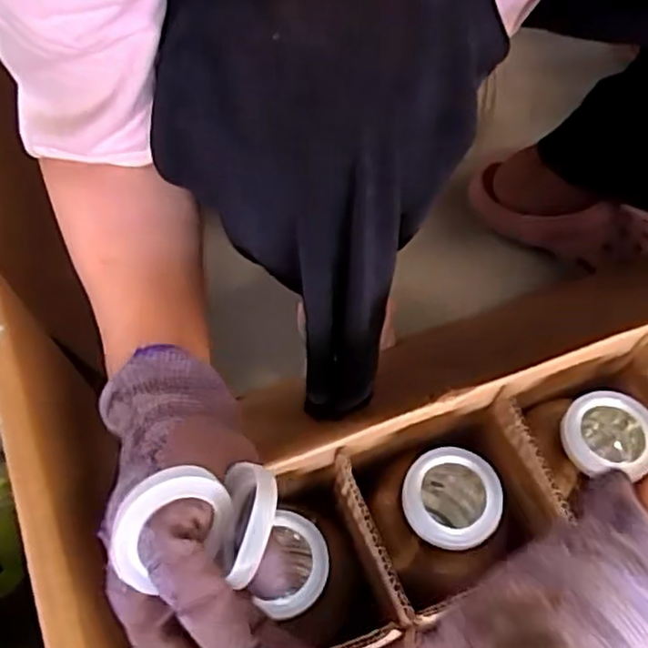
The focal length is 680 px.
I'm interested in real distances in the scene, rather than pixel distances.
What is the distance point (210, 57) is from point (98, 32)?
0.044 m

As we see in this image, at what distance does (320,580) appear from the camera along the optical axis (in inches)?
13.90

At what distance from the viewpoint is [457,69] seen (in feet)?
0.747

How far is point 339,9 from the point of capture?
20.2 centimetres

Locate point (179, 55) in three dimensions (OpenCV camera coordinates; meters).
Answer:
(-0.050, -0.094, 0.235)

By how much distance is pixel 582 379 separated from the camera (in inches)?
17.58

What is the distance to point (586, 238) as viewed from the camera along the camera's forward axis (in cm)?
67.7

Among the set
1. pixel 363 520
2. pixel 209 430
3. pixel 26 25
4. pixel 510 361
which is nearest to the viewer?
pixel 26 25

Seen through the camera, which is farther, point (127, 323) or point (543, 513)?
point (543, 513)

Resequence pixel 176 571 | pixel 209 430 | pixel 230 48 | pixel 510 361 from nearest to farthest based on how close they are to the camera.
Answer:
pixel 230 48 → pixel 176 571 → pixel 209 430 → pixel 510 361

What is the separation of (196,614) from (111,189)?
0.749 ft

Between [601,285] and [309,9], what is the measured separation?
56.4 cm

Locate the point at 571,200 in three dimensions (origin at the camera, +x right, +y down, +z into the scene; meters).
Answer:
(0.245, -0.122, 0.671)

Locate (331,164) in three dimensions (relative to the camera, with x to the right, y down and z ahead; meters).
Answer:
(0.003, -0.057, 0.243)

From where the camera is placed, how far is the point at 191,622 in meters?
0.271

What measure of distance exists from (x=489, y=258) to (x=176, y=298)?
43.2 cm

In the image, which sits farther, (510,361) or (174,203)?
(510,361)

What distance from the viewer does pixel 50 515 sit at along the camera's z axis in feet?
1.014

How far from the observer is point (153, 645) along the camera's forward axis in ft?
0.932

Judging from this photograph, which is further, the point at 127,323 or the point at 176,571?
the point at 127,323

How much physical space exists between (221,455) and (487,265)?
0.472 metres

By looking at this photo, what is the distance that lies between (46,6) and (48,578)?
0.747 feet

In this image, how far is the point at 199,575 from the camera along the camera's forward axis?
273 millimetres
